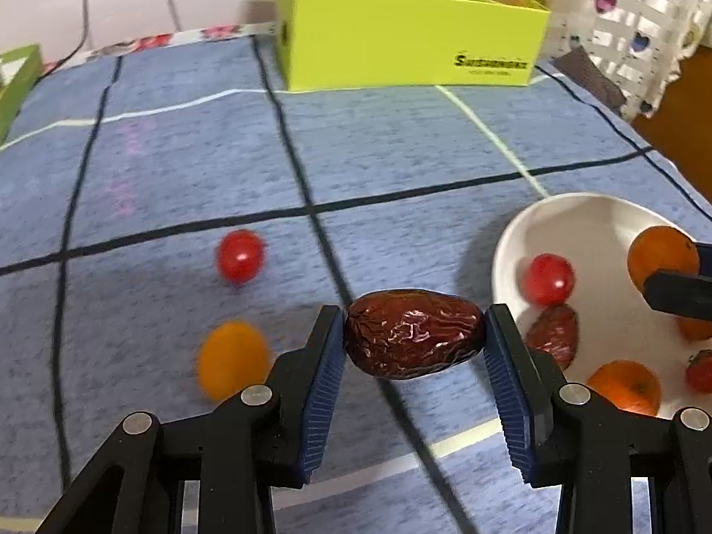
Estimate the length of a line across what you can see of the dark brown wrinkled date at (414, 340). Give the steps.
Actual span ≈ 2.4 cm
Endpoints: (412, 289), (416, 376)
Apparent span = √((416 - 412)² + (376 - 289)²) = 87 px
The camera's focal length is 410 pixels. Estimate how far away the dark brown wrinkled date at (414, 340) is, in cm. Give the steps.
Depth = focal length · actual span / apparent span = 410 · 2.4 / 87 = 11.3 cm
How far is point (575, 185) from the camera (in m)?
0.319
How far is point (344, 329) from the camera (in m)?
0.111
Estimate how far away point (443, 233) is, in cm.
25.4
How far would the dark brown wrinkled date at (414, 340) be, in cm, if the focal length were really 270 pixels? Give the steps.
Depth = focal length · actual span / apparent span = 270 · 2.4 / 87 = 7.4 cm
